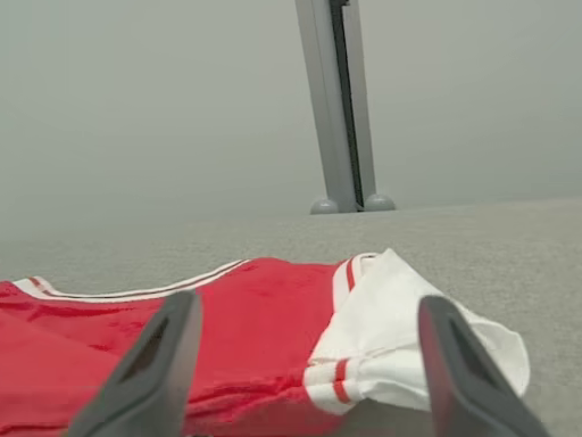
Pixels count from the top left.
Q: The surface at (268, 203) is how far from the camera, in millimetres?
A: 747
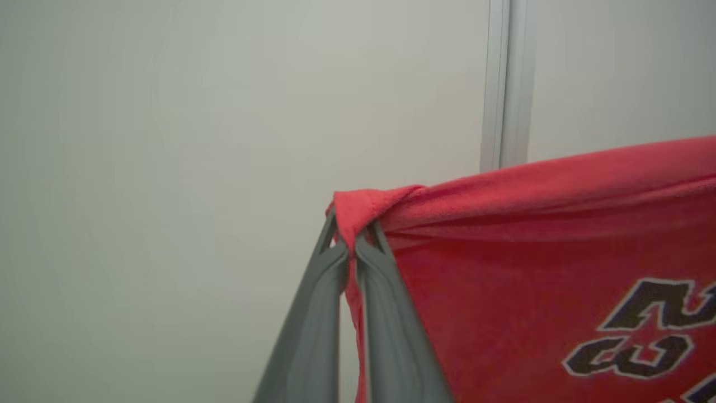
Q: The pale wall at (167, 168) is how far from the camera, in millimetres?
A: 394
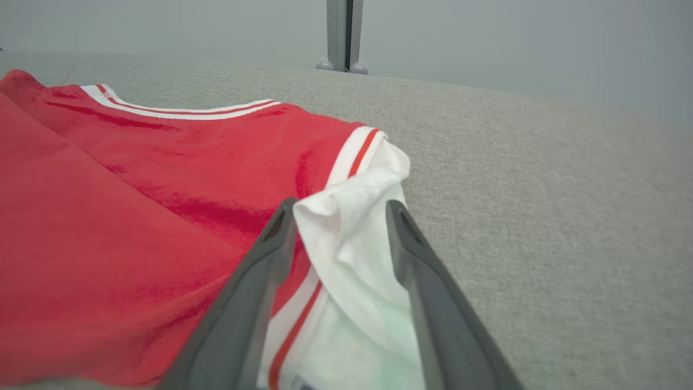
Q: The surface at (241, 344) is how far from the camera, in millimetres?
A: 59
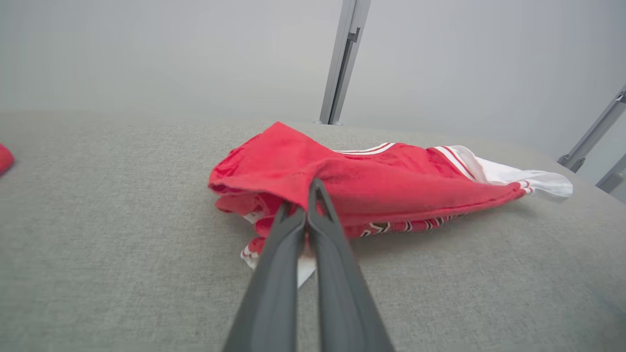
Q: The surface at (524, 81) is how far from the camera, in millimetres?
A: 734
